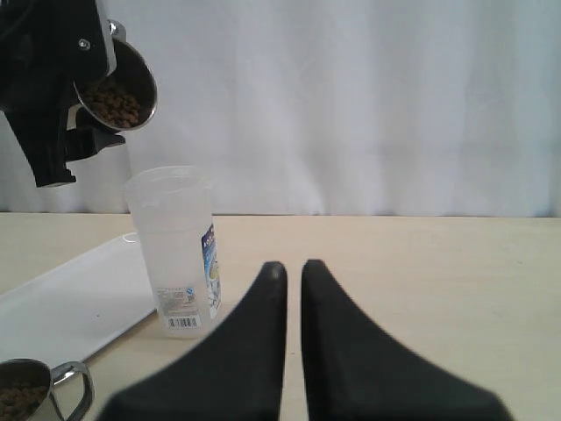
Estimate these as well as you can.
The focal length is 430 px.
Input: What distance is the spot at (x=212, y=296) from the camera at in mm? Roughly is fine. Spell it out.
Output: Four hundred forty-two millimetres
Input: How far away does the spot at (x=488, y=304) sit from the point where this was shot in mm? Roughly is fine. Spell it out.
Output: Four hundred sixty-nine millimetres
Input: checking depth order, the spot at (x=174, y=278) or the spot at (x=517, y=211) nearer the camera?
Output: The spot at (x=174, y=278)
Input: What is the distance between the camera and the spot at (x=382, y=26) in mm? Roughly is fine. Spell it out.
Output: Five hundred ninety-five millimetres
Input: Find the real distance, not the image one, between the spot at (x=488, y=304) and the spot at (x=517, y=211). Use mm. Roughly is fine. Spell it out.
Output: Two hundred fifty-four millimetres
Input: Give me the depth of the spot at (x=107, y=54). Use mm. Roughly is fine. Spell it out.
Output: Two hundred fifty-six millimetres
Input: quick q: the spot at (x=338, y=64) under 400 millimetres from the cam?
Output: No
